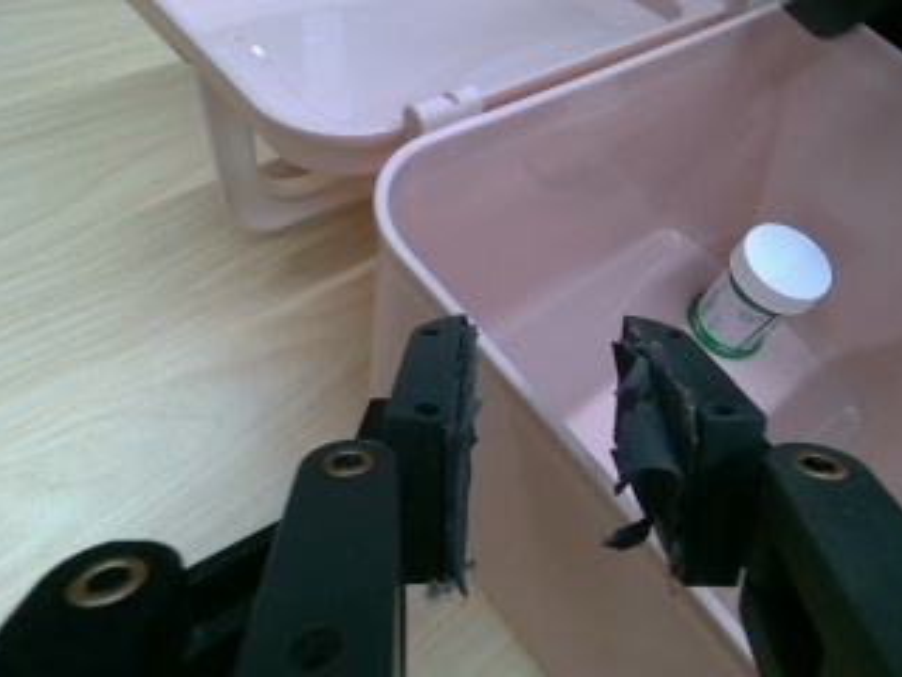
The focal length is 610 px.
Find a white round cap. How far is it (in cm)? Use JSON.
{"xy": [782, 272], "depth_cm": 25.3}
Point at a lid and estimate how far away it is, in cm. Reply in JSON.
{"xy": [317, 63], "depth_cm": 21.0}
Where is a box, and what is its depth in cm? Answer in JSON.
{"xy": [570, 207], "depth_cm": 23.3}
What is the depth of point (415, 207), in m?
0.159
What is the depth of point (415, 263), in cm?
11.4
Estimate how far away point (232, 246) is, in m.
0.268
